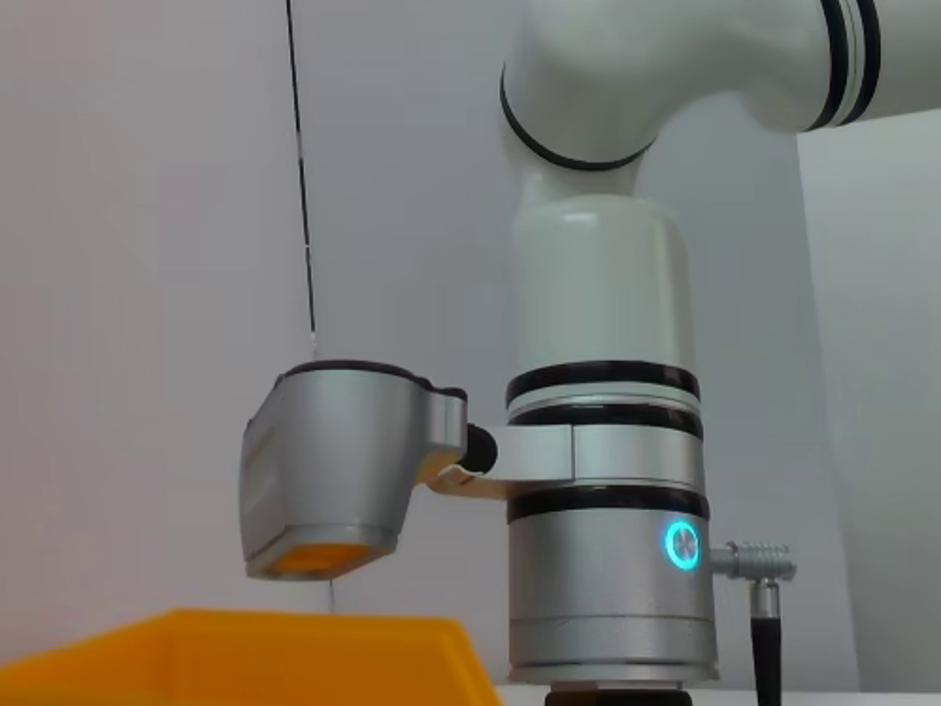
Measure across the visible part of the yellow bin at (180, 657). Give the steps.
True size: about 20.9 cm
Edges: (31, 658), (476, 658)
Size in the image = 476 - 31 = 445 px
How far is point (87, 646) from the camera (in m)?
0.568
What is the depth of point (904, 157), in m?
2.518
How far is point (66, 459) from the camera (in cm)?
66.5
